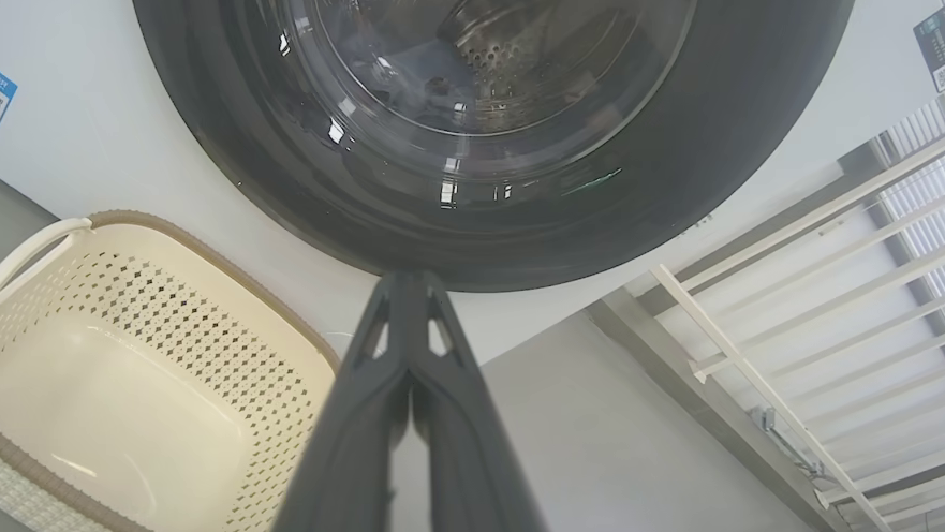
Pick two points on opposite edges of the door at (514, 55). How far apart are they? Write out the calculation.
Real span: about 47.5 cm
Opposite edges: (151, 55), (832, 55)
Span in the image = 832 - 151 = 681 px
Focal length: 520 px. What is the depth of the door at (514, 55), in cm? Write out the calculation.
Depth = focal length * real span / span in the image = 520 * 47.5 / 681 = 36.3 cm
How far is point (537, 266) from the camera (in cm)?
47.3
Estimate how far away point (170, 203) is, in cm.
49.9
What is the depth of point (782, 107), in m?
0.361
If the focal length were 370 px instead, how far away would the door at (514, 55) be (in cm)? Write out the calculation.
Depth = focal length * real span / span in the image = 370 * 47.5 / 681 = 25.8 cm
